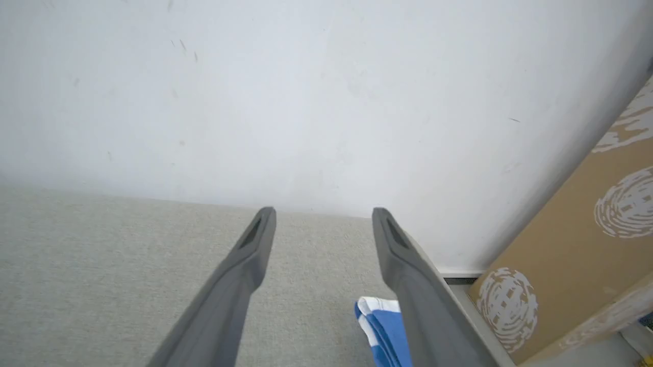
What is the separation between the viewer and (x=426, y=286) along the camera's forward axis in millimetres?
69

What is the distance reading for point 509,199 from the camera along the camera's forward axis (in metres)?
0.672

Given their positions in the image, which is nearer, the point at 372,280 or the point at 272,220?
the point at 272,220

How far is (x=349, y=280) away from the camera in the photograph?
0.322 metres

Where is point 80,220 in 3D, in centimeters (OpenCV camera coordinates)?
(-29.9, 4.7, 30.1)

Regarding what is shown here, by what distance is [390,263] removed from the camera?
8.2cm

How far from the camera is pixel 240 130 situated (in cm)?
45.6

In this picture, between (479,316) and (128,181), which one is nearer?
(128,181)

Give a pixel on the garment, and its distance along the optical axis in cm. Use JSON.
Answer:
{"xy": [386, 326], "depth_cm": 22.6}

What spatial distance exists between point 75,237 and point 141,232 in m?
0.065

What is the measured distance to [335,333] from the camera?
0.841 ft

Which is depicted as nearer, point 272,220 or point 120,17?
point 272,220

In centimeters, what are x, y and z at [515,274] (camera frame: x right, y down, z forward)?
(53.2, 25.7, 68.2)

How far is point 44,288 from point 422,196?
638 mm

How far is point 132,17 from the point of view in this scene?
1.116 ft

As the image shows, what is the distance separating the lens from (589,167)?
0.527 meters

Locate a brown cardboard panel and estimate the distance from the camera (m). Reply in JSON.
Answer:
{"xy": [587, 244], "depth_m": 0.519}

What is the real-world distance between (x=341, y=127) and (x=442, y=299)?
17.32 inches

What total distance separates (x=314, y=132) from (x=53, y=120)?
0.437 m
